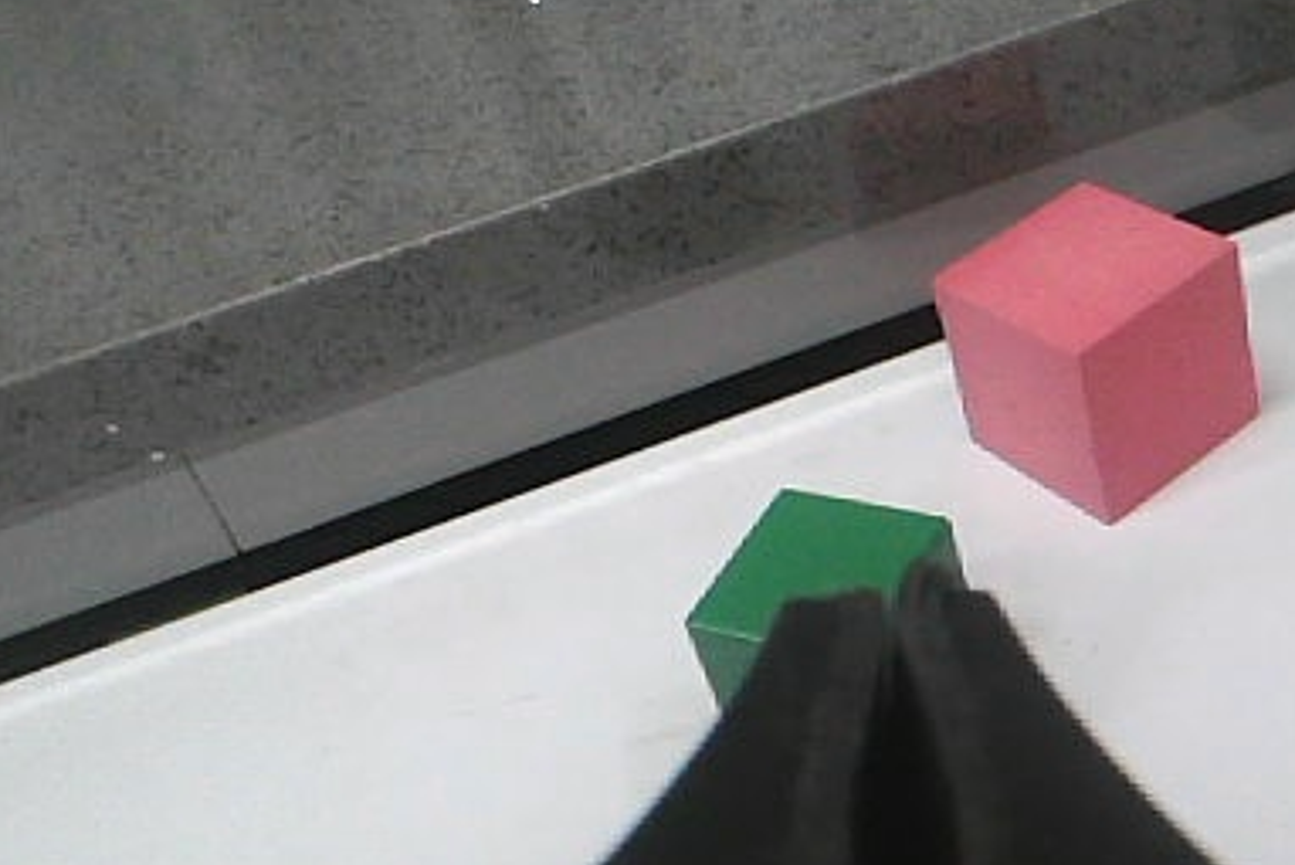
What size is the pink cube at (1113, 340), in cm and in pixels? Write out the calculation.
Actual size ≈ 9.1 cm
Edge pixels: (974, 429), (1238, 262)
Apparent size = √((1238 − 974)² + (429 − 262)²) = 312 px
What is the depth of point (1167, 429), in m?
0.454
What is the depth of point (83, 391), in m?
0.468
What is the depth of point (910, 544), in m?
0.393
